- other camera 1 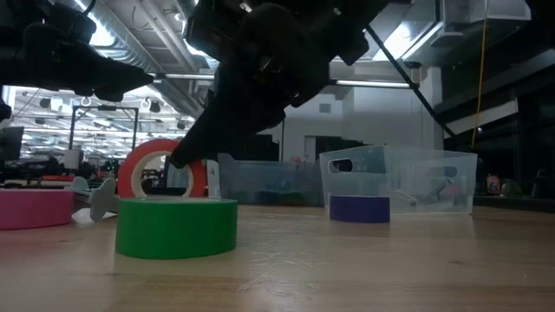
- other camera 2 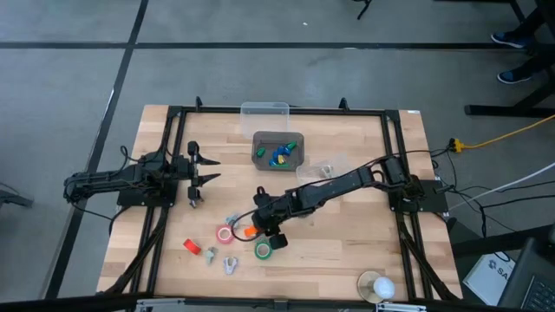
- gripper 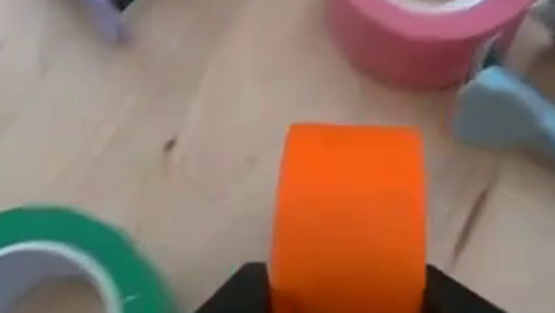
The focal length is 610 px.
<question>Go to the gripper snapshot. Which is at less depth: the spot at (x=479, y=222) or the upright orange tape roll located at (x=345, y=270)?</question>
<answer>upright orange tape roll located at (x=345, y=270)</answer>
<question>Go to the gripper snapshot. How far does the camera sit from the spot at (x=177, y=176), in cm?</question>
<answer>17.5</answer>
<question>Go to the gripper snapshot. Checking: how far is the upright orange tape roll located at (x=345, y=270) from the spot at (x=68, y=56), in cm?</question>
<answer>13.6</answer>
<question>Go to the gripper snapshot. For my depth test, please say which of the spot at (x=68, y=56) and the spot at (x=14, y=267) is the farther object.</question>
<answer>spot at (x=68, y=56)</answer>
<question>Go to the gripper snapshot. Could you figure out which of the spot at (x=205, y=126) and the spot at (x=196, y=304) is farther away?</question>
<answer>spot at (x=205, y=126)</answer>
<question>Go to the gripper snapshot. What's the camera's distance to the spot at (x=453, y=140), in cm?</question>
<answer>17.5</answer>
